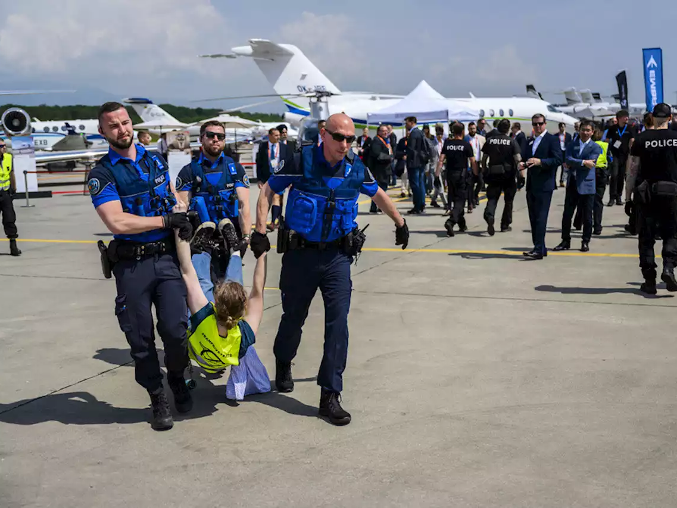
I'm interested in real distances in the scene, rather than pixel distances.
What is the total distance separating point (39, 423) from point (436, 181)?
12.4 meters

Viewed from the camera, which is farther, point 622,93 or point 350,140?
point 622,93

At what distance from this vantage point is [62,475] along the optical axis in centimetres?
408

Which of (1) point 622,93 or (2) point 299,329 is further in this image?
(1) point 622,93

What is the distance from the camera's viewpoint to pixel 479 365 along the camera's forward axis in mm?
5904

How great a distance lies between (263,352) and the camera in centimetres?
646

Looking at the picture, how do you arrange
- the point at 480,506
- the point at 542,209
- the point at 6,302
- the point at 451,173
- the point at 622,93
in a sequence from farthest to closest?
the point at 622,93 → the point at 451,173 → the point at 542,209 → the point at 6,302 → the point at 480,506

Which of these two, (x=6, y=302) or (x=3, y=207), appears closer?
(x=6, y=302)

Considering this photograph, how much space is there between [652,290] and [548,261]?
2418mm

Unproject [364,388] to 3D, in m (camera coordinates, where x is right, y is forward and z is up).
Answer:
(0.18, 5.44, -0.91)

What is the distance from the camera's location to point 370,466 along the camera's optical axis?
13.5 ft

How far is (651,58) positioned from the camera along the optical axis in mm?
29760

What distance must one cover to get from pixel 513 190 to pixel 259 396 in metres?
8.84

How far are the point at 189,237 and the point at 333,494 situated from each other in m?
1.69

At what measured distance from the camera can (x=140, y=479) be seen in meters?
4.02

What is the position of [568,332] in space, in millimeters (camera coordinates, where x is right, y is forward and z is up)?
(1964, 6832, -665)

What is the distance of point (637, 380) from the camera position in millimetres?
5468

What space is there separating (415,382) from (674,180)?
13.6ft

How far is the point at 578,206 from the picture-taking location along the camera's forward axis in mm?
11575

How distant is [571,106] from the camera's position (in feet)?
260

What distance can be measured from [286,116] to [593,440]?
34.6 meters

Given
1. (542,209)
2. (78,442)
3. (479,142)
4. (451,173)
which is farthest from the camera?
(479,142)

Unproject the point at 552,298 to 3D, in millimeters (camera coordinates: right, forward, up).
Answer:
(2193, 8228, -458)
